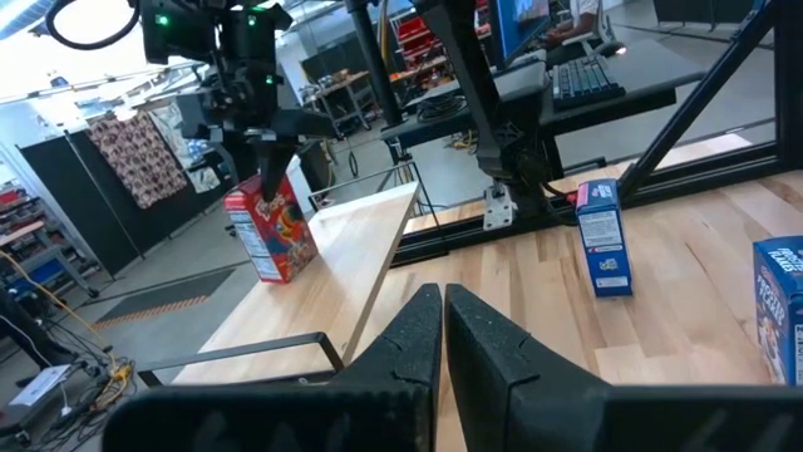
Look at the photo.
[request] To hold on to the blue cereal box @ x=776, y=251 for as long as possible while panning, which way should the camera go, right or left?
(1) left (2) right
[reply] 2
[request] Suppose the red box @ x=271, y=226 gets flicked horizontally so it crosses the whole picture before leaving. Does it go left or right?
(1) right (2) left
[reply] 1
